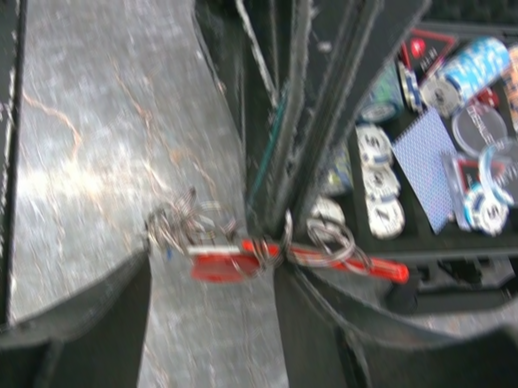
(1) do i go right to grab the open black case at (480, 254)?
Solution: yep
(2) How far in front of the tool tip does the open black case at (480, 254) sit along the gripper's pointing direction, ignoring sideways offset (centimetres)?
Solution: 8.8 centimeters
